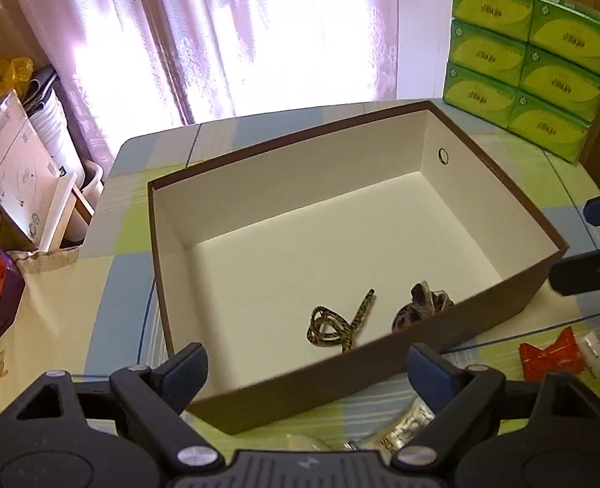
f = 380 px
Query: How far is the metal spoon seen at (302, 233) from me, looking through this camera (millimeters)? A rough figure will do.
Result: no metal spoon visible
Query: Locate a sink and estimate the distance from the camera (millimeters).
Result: sink not found
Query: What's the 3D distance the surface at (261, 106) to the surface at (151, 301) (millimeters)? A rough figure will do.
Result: 1276 millimeters
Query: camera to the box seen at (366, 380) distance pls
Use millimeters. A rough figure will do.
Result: 310 millimeters
